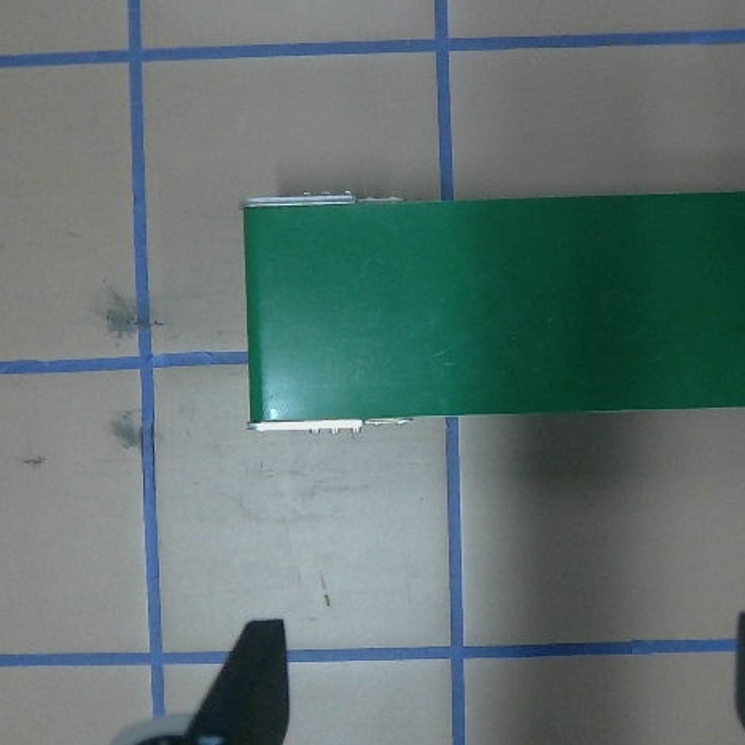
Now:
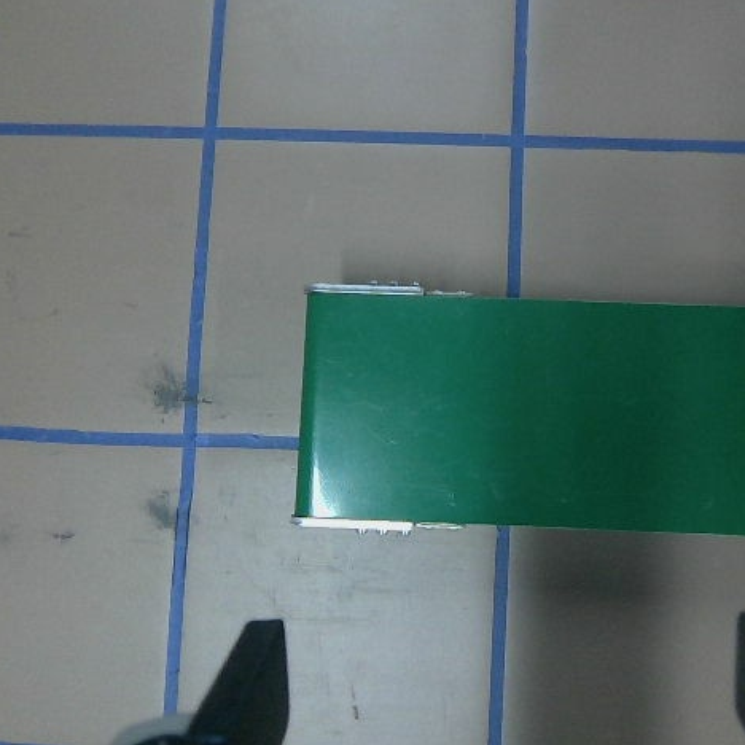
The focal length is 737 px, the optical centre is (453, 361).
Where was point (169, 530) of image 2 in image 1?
[135, 448]
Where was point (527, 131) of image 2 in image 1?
[451, 34]
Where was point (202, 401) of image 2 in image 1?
[155, 324]
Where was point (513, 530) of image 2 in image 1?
[462, 422]
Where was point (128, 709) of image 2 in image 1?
[114, 614]
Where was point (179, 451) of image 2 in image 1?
[136, 373]
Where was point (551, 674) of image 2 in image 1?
[505, 551]
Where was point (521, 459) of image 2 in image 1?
[459, 353]
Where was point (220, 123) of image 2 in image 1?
[144, 45]
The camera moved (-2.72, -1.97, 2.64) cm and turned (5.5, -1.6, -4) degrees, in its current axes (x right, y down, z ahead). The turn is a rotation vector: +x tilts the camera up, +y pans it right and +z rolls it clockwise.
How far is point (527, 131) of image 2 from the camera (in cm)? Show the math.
In image 1: (451, 34)
Lens distortion: small
With the camera's turn undone = (451, 34) rotated by (-5.5, 1.6, 4) degrees = (491, 117)
Disparity in x = 491 − 527 = -36 px
Pixels from centre = 491 − 453 = 38 px
Depth = (focal length × move right − pixels from centre × move ahead) ÷ disparity = (737 × (-2.72) − 38 × 2.64) ÷ (-36) = (-2004.64 − 100.32) ÷ (-36) = -2104.96 ÷ (-36) = 58.5 cm
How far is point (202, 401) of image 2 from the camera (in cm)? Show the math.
In image 1: (155, 324)
Lens distortion: small
With the camera's turn undone = (155, 324) rotated by (-5.5, 1.6, 4) degrees = (180, 375)
Disparity in y = 375 − 401 = -26 px
Pixels from centre = 375 − 361 = 14 px
Depth = (focal length × move down − pixels from centre × move ahead) ÷ disparity = (737 × (-1.97) − 14 × 2.64) ÷ (-26) = (-1451.89 − 36.96) ÷ (-26) = -1488.85 ÷ (-26) = 57.3 cm
